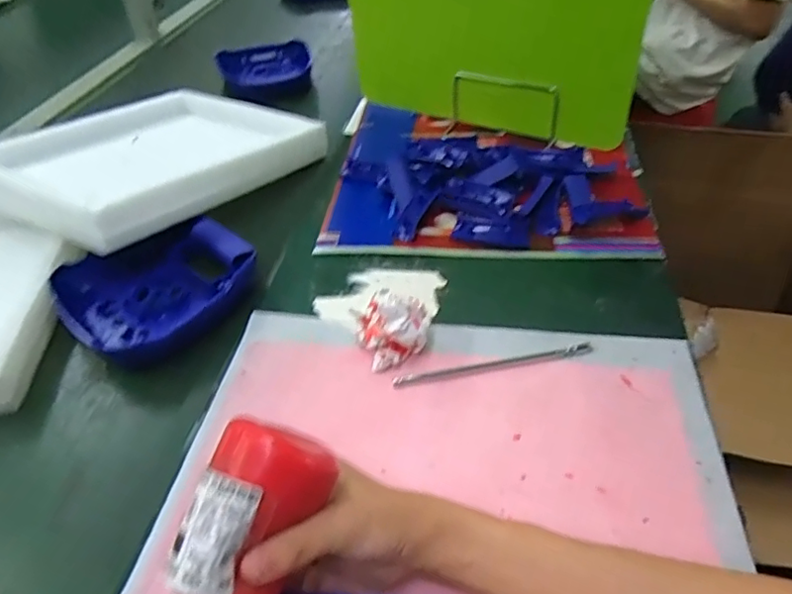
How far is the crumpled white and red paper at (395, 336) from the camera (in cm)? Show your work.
Opposite edges: (358, 342), (426, 308)
Actual span ≈ 6.6 cm
Apparent span = √((426 − 358)² + (342 − 308)²) = 76 px
Focal length ≈ 580 px
Depth = focal length × actual span / apparent span = 580 × 6.6 / 76 = 50.4 cm
